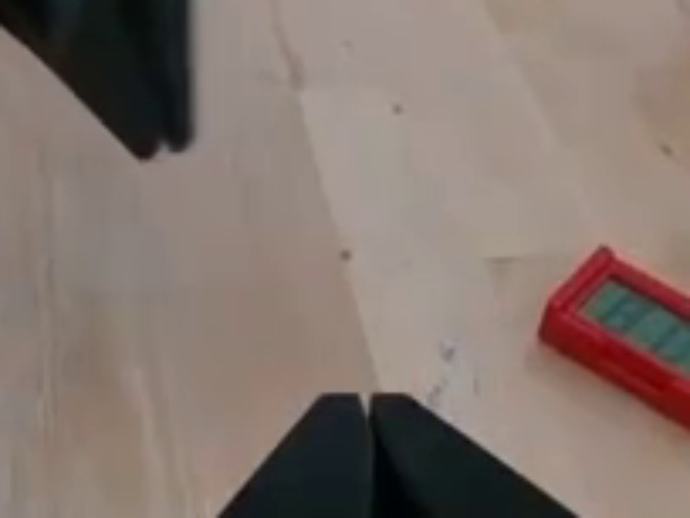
Q1. Find which of point <454, 495> and point <637, 296> lies farther from the camera.
A1. point <637, 296>

Q2. From where this photo was taken, how far away is point <120, 154> in cm?
A2. 39.0

Q3. At what distance from the camera does point <674, 387> appear in cm?
A3. 32.4

Q4. Tell me the distance from the viewpoint to point <640, 306>. (in cm)
A4. 34.4

Q5. How far is point <674, 387> away from point <637, 296> in cm?
A5. 3.5

